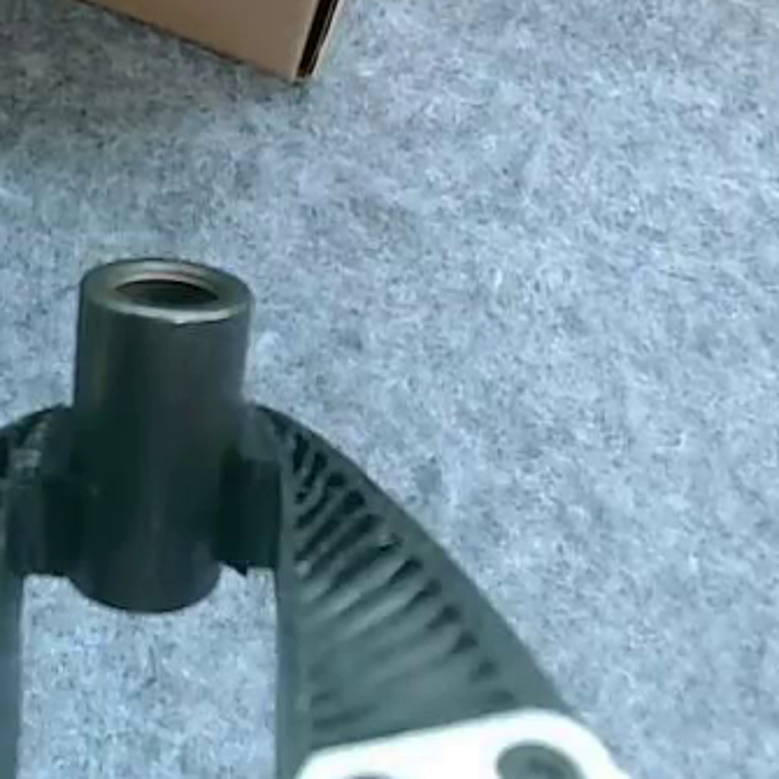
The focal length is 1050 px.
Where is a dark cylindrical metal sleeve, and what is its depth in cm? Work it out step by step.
Position in the image: (166, 324)
Opposite edges: (141, 611), (170, 261)
Apparent size = √((170 − 141)² + (611 − 261)²) = 351 px
Real size ≈ 3.9 cm
Distance = focal length × real size ÷ apparent size = 1050 × 3.9 ÷ 351 = 11.7 cm
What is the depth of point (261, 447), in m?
0.116
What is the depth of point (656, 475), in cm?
20.2
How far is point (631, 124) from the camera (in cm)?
23.0
